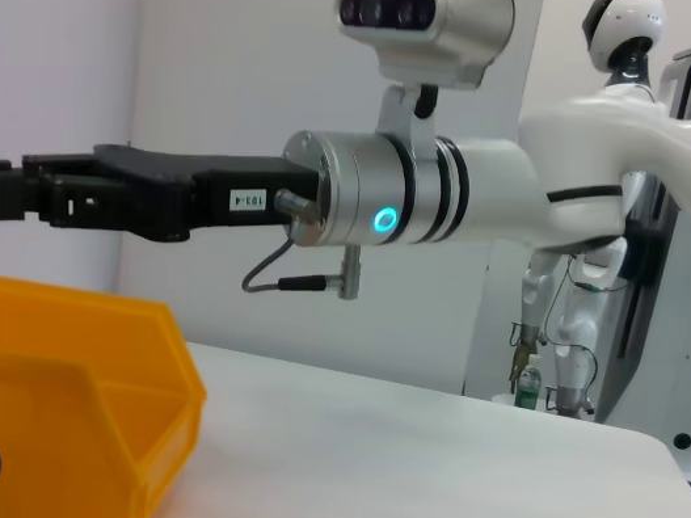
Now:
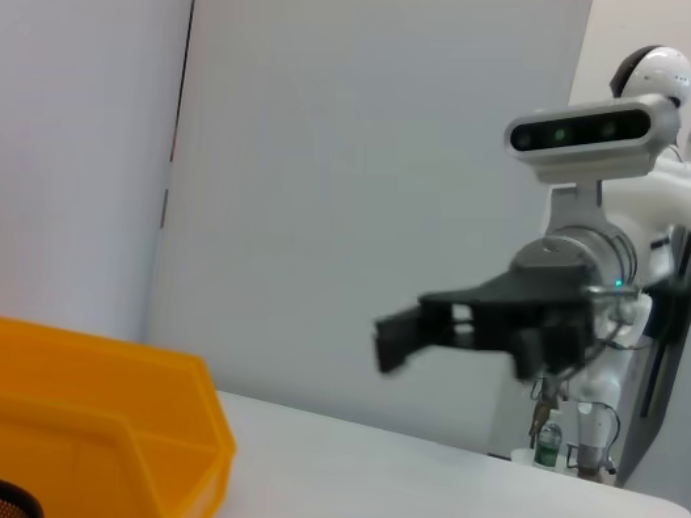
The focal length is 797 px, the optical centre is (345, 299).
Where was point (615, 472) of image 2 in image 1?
[594, 412]
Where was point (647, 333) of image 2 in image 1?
[622, 275]
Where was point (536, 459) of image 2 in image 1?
[517, 403]
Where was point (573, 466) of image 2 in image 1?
[552, 408]
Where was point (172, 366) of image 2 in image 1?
[137, 314]
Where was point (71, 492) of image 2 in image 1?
[35, 441]
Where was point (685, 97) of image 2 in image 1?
[656, 37]
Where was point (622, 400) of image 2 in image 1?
[599, 342]
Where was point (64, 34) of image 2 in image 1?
out of view
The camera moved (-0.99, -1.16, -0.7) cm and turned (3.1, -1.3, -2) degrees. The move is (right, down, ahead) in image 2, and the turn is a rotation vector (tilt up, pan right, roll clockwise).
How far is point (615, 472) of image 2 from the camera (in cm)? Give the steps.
In image 1: (594, 412)
Lens distortion: small
With the camera's turn undone = (594, 412) rotated by (-3.1, 1.3, 2) degrees = (612, 467)
Parallax in y = 467 - 472 = -5 px, too small to triangulate
Estimated depth ~ 196.4 cm
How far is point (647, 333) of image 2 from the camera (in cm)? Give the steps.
In image 1: (622, 275)
Lens distortion: small
With the camera's turn undone = (622, 275) rotated by (-3.1, 1.3, 2) degrees = (642, 328)
Parallax in x = 642 - 647 = -5 px, too small to triangulate
Estimated depth ~ 196.4 cm
